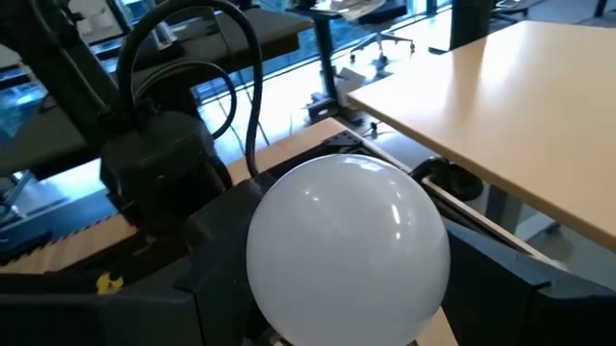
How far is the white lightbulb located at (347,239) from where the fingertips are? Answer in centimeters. 3.5 centimeters.
